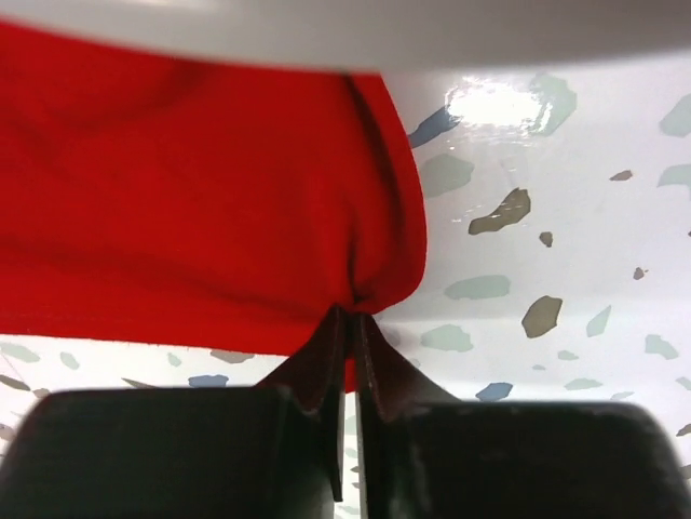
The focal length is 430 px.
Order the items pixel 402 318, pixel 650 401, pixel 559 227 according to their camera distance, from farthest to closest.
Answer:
pixel 650 401, pixel 402 318, pixel 559 227

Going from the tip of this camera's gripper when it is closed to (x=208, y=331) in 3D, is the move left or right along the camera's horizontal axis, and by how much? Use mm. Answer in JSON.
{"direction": "left", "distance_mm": 53}

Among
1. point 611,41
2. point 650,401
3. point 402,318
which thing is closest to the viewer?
point 611,41

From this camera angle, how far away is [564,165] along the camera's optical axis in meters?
0.11

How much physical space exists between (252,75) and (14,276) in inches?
4.36

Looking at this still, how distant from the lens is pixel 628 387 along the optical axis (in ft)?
0.56

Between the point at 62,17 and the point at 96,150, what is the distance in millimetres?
32

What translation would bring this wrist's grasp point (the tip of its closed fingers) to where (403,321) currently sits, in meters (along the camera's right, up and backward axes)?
(0.019, -0.002, -0.003)

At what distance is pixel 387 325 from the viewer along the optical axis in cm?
15.4

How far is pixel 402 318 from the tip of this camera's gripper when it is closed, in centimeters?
1.9

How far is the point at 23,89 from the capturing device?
0.11 metres

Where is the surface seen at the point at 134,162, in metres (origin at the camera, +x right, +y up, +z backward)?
(-0.061, 0.029, -0.117)

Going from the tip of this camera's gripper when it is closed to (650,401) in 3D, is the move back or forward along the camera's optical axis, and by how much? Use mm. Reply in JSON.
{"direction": "forward", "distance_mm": 26}

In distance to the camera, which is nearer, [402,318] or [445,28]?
[445,28]

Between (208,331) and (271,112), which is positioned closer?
(271,112)

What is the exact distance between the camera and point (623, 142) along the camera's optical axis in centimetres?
10.7

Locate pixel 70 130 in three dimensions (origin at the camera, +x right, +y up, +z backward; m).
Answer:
(-0.076, 0.036, -0.112)

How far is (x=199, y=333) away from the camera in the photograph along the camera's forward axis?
0.16 meters

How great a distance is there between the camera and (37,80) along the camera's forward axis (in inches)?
4.12

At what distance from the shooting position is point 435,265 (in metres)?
0.14

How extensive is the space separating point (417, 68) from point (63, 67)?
86mm

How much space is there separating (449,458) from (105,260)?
14.0 centimetres

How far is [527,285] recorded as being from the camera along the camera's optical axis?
13.9 cm

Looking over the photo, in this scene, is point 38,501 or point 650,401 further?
point 650,401

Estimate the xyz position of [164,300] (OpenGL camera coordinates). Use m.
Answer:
(-0.067, -0.012, -0.149)

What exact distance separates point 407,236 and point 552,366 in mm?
86

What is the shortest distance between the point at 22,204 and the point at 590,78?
0.522ft
